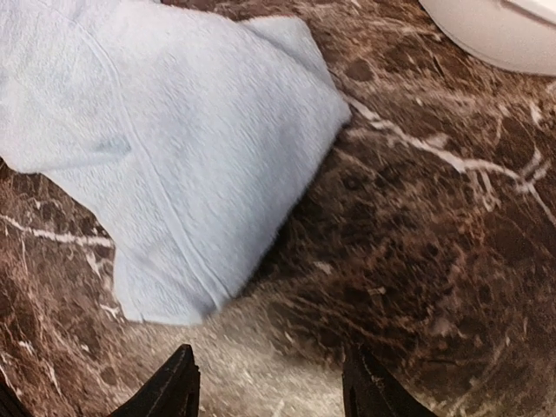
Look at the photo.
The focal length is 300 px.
the cream basin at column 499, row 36 left or right of hand - right
gripper-frame offset to the cloth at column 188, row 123 - 0.037 metres left; 0.067 metres up; 0.068 metres forward
the cream basin offset from fingertips along pointing direction - 0.090 metres
